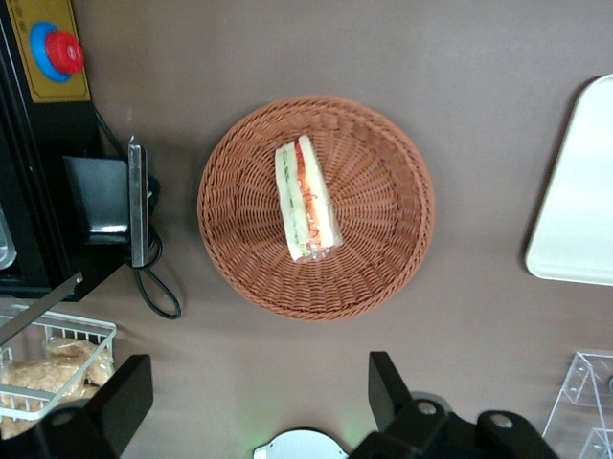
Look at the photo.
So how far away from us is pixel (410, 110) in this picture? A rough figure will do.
Estimated at 18 in.
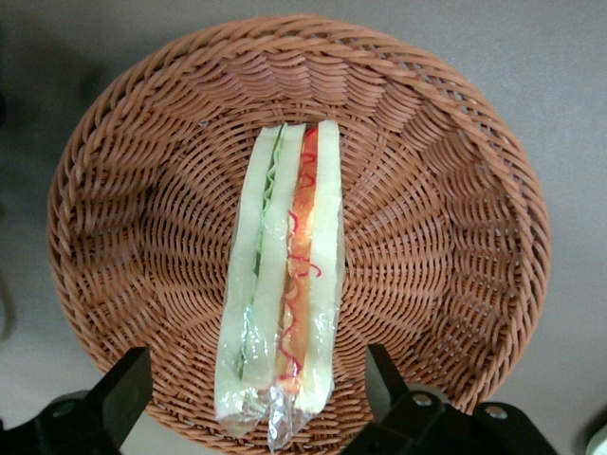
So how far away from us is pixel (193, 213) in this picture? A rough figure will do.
Estimated at 10 in.
